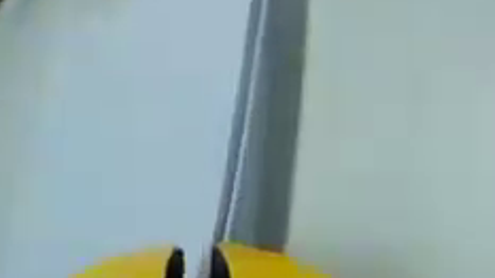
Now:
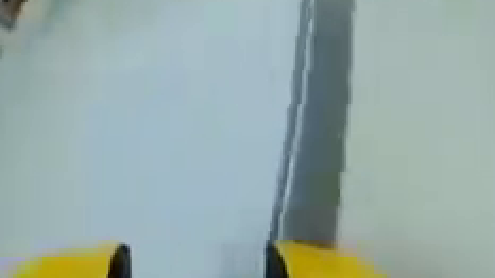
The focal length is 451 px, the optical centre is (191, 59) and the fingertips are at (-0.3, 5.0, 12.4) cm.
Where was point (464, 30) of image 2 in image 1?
[436, 7]
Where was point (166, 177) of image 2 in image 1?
[137, 172]
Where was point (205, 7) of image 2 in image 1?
out of view
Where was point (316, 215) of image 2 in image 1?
[265, 216]
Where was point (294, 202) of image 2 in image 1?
[241, 203]
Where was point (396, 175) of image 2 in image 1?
[359, 166]
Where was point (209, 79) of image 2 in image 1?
[177, 67]
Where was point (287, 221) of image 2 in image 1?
[234, 223]
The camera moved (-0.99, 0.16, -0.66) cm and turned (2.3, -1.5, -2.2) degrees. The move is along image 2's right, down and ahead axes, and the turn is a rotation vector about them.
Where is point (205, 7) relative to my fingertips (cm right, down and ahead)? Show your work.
Match in image 1: out of view, so can't triangulate
Estimated depth ~ 31.1 cm
Right of the camera = (x - centre x) * depth / focal length = (205 - 191) * 31.1 / 451 = 1.0 cm
Down from the camera = (y - centre y) * depth / focal length = (7 - 59) * 31.1 / 451 = -3.6 cm
Offset = (right, down, depth) - fingertips = (1.0, -3.6, 31.1) - (-0.3, 5.0, 12.4) = (1.3, -8.6, 18.7) cm
Would the fingertips close on that exact spot? no
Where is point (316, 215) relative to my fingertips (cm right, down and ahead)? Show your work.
Match in image 1: (265, 216)
Lens distortion: too large to triangulate
Estimated depth ~ 14.8 cm
Right of the camera ~ 4.4 cm
Down from the camera ~ 5.5 cm
Offset = (right, down, depth) - fingertips = (4.4, 5.5, 14.8) - (-0.3, 5.0, 12.4) = (4.7, 0.5, 2.4) cm
Would the fingertips close on that exact spot? no
